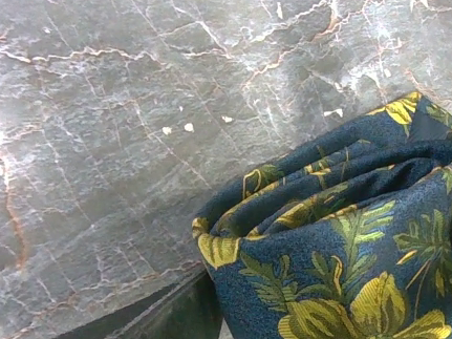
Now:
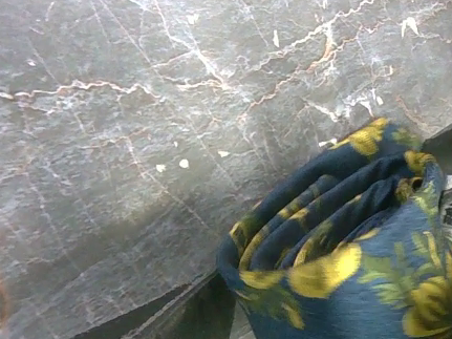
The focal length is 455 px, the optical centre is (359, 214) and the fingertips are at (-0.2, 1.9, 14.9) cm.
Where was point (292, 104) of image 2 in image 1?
[296, 74]
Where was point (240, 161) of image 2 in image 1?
[244, 127]
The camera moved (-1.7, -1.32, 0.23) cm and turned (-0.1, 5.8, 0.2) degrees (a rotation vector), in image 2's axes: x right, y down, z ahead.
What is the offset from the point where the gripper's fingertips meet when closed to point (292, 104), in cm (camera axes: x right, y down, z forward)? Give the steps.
Match in image 1: (296, 74)
Lens distortion: small
With the camera's turn undone = (296, 74) rotated by (0.1, -5.8, -0.2) degrees = (248, 71)
Disparity in x = 248 − 292 = -44 px
Pixels from centre = 248 − 359 = -111 px
Depth = (focal length × move right − pixels from centre × move ahead) / disparity = (455 × (-1.7) − (-111) × 0.23) / (-44) = (-773.5 − (-25.53)) / (-44) = -747.97 / (-44) = 17.0 cm
Right of the camera = (x − centre x) × depth / focal length = (292 − 359) × 17.0 / 455 = -2.5 cm
Down from the camera = (y − centre y) × depth / focal length = (104 − 214) × 17.0 / 455 = -4.1 cm
Offset = (right, down, depth) − fingertips = (-2.5, -4.1, 17.0) − (-0.2, 1.9, 14.9) = (-2.3, -6.0, 2.1) cm
Between the fingers? no
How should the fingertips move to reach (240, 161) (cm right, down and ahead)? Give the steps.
Match in image 1: (244, 127)
Lens distortion: small
With the camera's turn undone = (244, 127) rotated by (0.1, -5.8, -0.2) degrees = (193, 124)
Disparity in x = 193 − 240 = -47 px
Pixels from centre = 193 − 359 = -166 px
Depth = (focal length × move right − pixels from centre × move ahead) / disparity = (455 × (-1.7) − (-166) × 0.23) / (-47) = (-773.5 − (-38.18)) / (-47) = -735.32 / (-47) = 15.6 cm
Right of the camera = (x − centre x) × depth / focal length = (240 − 359) × 15.6 / 455 = -4.1 cm
Down from the camera = (y − centre y) × depth / focal length = (161 − 214) × 15.6 / 455 = -1.8 cm
Offset = (right, down, depth) − fingertips = (-4.1, -1.8, 15.6) − (-0.2, 1.9, 14.9) = (-3.9, -3.7, 0.7) cm
Between the fingers? no
